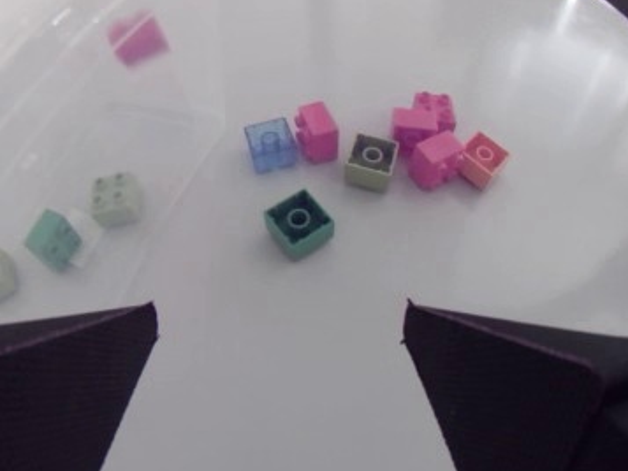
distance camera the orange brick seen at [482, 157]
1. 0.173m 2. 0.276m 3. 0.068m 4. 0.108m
2.
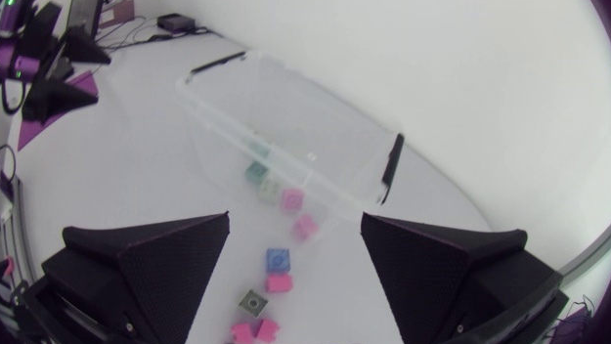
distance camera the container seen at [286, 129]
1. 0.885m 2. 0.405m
2.
